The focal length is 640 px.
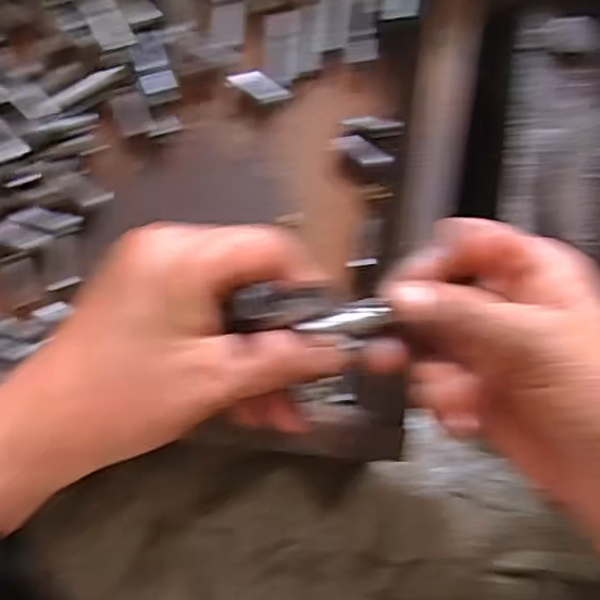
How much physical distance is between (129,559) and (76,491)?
42mm

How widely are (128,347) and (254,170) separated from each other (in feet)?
0.51

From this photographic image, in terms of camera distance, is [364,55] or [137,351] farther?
[364,55]

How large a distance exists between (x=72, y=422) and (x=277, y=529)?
0.529ft

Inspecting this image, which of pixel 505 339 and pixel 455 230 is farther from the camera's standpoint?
pixel 455 230

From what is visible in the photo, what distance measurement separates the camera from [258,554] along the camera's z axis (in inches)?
13.17

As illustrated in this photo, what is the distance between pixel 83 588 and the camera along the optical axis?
1.042 feet

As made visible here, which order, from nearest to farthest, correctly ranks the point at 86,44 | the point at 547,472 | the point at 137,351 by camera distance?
the point at 137,351, the point at 547,472, the point at 86,44

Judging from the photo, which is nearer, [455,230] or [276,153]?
[455,230]

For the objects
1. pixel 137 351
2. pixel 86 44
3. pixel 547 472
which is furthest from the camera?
pixel 86 44

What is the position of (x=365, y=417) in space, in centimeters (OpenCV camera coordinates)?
(3.0, 5.4, 29.9)

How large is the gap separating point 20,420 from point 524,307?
0.18 m

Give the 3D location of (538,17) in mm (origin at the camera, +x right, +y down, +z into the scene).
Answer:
(124, -146, 323)

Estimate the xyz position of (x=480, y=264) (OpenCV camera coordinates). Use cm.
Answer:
(7.3, -1.4, 25.6)

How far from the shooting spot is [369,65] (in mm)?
341

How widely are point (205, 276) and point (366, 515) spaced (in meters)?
0.18

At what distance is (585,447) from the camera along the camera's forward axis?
23.1 centimetres

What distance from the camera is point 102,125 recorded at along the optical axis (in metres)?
0.32

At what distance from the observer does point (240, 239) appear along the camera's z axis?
8.63 inches

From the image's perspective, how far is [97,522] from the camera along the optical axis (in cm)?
32.2

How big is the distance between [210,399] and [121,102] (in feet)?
0.57

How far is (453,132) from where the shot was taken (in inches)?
11.59

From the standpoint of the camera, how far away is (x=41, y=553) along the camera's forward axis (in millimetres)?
321
